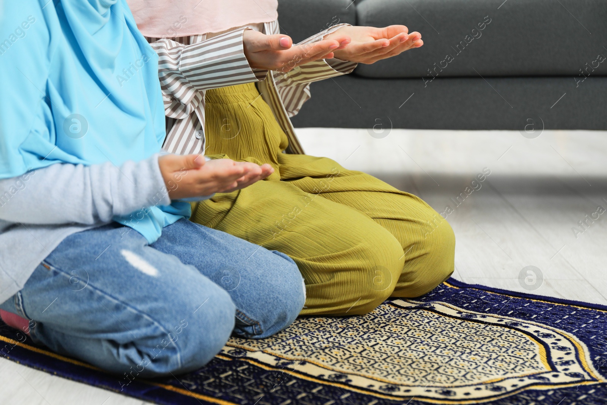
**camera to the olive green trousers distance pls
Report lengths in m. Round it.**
1.6 m

